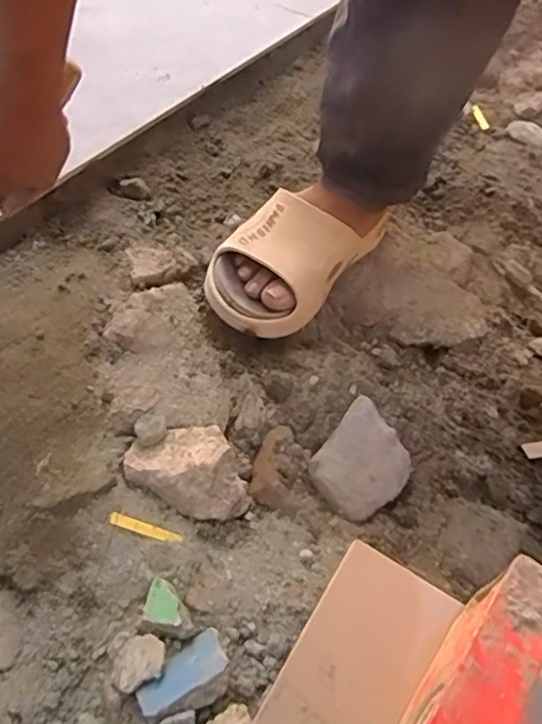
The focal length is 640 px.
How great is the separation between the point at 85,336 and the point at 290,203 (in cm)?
22.7

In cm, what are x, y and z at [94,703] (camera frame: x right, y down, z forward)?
(-11.0, 21.1, 40.1)

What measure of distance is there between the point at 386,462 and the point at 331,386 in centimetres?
8.5

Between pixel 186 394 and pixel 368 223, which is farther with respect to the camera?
pixel 368 223

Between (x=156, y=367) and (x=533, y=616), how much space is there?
373 millimetres

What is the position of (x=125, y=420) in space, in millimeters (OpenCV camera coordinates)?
(-120, 47, 522)

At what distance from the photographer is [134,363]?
55.7 cm

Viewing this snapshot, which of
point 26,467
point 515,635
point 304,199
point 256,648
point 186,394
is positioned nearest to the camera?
point 515,635

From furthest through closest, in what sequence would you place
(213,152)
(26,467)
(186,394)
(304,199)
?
(213,152)
(304,199)
(186,394)
(26,467)

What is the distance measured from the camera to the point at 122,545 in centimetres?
46.2

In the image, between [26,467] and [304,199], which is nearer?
[26,467]

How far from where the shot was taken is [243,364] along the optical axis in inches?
22.54

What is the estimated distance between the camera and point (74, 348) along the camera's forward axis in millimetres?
553

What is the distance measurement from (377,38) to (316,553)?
39.8 centimetres

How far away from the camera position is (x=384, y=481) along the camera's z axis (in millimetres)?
510

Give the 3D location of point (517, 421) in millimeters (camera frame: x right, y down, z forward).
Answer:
(218, 52, 601)

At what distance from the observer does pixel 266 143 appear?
79.4 cm

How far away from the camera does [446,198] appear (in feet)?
2.58

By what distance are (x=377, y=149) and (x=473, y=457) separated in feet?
0.90

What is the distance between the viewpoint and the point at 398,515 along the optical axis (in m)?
0.51

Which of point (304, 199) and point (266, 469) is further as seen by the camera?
point (304, 199)

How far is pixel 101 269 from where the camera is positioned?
2.023ft

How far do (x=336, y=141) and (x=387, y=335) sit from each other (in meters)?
0.19
